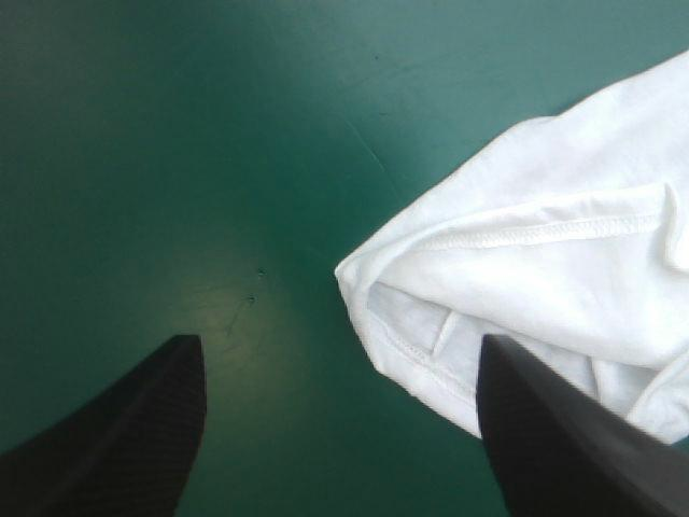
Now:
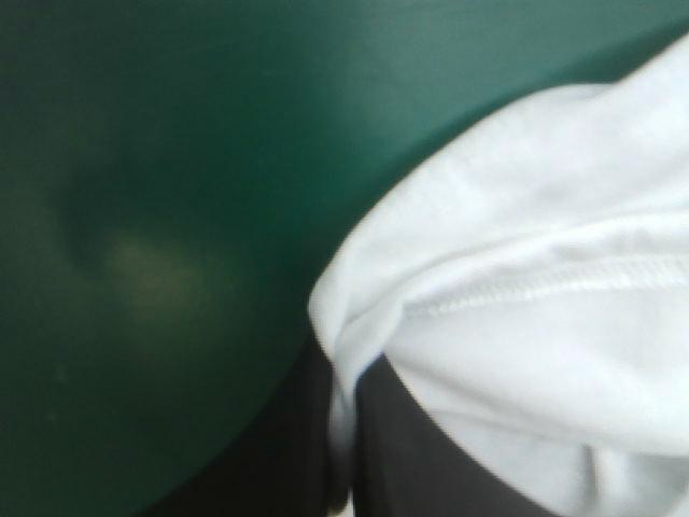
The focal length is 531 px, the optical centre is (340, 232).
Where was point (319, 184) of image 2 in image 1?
[398, 171]
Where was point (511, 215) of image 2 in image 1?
[502, 188]
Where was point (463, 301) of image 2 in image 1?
[476, 234]
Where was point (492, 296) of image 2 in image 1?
[492, 232]
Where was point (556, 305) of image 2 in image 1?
[530, 240]
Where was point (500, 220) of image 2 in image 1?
[496, 190]
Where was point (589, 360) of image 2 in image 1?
[552, 273]
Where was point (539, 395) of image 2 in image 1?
[522, 290]
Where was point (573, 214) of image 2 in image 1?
[537, 188]
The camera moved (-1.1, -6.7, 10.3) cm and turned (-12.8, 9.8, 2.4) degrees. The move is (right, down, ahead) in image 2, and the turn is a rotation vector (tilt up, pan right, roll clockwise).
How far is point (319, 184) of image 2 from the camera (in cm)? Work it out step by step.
Match in image 1: (398, 171)
Lens distortion: small
With the camera's turn undone = (398, 171) rotated by (12.8, -9.8, -2.4) degrees = (302, 45)
Disparity in y = 45 - 184 = -139 px
Pixels from centre = 45 - 232 = -187 px
Depth = (focal length × move down - pixels from centre × move ahead) / disparity = (531 × (-6.7) - (-187) × 10.3) / (-139) = (-3557.7 - (-1926.1)) / (-139) = -1631.6 / (-139) = 11.7 cm
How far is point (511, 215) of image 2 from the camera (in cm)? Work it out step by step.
Match in image 1: (502, 188)
Lens distortion: small
With the camera's turn undone = (502, 188) rotated by (12.8, -9.8, -2.4) degrees = (407, 63)
Disparity in y = 63 - 215 = -152 px
Pixels from centre = 63 - 232 = -169 px
Depth = (focal length × move down - pixels from centre × move ahead) / disparity = (531 × (-6.7) - (-169) × 10.3) / (-152) = (-3557.7 - (-1740.7)) / (-152) = -1817 / (-152) = 12.0 cm
